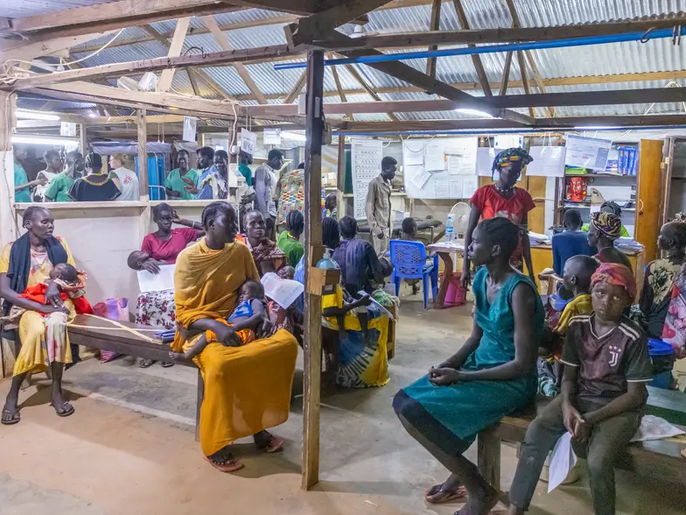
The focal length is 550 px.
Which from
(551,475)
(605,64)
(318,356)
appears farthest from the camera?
(605,64)

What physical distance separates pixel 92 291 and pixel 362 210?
233 inches

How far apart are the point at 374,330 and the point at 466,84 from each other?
15.6 ft

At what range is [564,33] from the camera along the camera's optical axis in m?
2.41

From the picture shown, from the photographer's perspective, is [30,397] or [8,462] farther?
[30,397]

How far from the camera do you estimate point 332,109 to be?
552 centimetres

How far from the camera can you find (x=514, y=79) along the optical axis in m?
7.75

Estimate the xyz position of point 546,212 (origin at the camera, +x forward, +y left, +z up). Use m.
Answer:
(9.33, -3.49, 0.77)

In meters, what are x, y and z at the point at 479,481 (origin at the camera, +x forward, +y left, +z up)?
(2.72, -0.68, -1.11)

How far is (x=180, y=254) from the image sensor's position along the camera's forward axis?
378 cm

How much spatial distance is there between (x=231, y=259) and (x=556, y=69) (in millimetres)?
5799

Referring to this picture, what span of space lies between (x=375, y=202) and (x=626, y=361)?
612 centimetres

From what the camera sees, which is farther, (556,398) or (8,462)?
(8,462)

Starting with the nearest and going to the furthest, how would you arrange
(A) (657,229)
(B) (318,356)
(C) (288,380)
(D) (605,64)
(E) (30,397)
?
(B) (318,356)
(C) (288,380)
(E) (30,397)
(D) (605,64)
(A) (657,229)

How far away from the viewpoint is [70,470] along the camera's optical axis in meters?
3.42

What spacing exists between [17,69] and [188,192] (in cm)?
333

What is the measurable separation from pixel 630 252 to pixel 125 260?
19.1ft

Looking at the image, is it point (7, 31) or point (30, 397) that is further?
point (30, 397)

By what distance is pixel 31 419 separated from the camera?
4140 mm

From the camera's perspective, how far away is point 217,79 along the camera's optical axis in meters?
9.68

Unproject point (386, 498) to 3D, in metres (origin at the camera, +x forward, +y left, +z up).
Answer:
(3.12, -0.25, -1.38)

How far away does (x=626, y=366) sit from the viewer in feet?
8.10

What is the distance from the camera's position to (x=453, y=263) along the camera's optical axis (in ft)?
28.8
